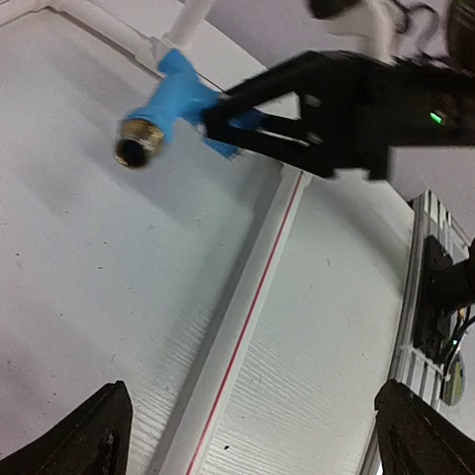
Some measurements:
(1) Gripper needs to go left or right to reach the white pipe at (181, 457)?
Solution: left
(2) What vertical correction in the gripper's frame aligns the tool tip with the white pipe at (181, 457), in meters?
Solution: 0.130m down
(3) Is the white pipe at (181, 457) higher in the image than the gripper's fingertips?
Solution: no
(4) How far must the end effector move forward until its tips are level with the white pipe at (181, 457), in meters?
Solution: 0.041m
